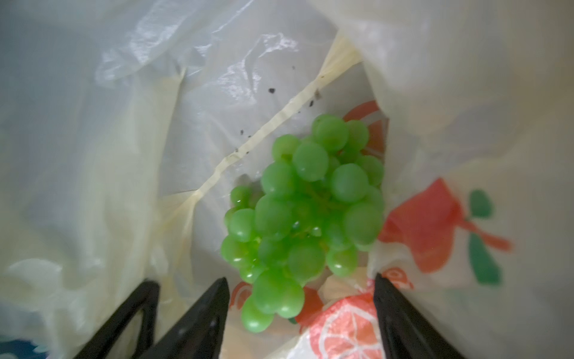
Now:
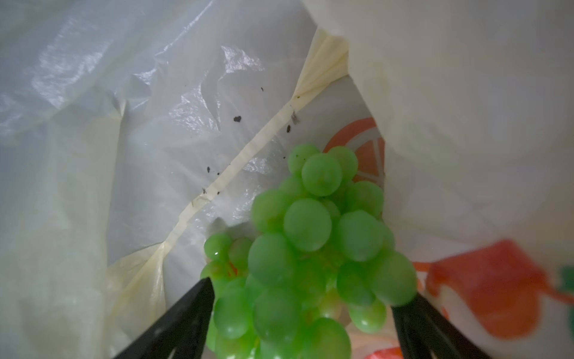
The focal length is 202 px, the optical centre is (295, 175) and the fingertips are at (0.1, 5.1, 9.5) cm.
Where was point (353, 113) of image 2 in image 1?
[369, 94]
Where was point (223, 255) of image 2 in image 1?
[243, 202]
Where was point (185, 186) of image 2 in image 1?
[222, 143]
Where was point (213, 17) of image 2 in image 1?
[261, 4]
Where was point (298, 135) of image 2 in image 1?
[319, 109]
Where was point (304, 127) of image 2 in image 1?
[324, 102]
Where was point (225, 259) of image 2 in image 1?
[245, 205]
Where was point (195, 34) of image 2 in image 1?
[245, 19]
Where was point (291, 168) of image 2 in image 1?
[309, 132]
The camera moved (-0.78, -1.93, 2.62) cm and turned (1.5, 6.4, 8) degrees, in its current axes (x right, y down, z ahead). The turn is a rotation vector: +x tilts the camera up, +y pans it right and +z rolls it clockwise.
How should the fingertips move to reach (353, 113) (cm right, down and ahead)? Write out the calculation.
In image 1: (369, 94)
Lens distortion: small
With the camera's turn undone = (369, 94) rotated by (-1.5, -6.4, -8) degrees = (333, 95)
Shift in x = 333 − 353 = -20 px
Pixels from centre = 333 − 295 = 38 px
Depth = (focal length × move right − pixels from centre × move ahead) / shift = (202 × (-0.78) − 38 × 2.62) / (-20) = (-157.56 − 99.56) / (-20) = -257.12 / (-20) = 12.9 cm
Right of the camera ≈ 3.7 cm
Down from the camera ≈ -3.7 cm
Offset = (right, down, depth) − fingertips = (3.7, -3.7, 12.9) − (0.1, 5.1, 9.5) = (3.6, -8.8, 3.4) cm
Would closing now pinch that exact spot? no
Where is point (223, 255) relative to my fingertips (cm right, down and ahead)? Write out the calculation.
In image 1: (243, 202)
Lens distortion: small, but non-square pixels can throw off triangulation
Estimated depth ≈ 14.7 cm
Right of the camera ≈ -5.3 cm
Down from the camera ≈ 5.5 cm
Offset = (right, down, depth) − fingertips = (-5.3, 5.5, 14.7) − (0.1, 5.1, 9.5) = (-5.4, 0.4, 5.2) cm
Would closing now pinch that exact spot? no
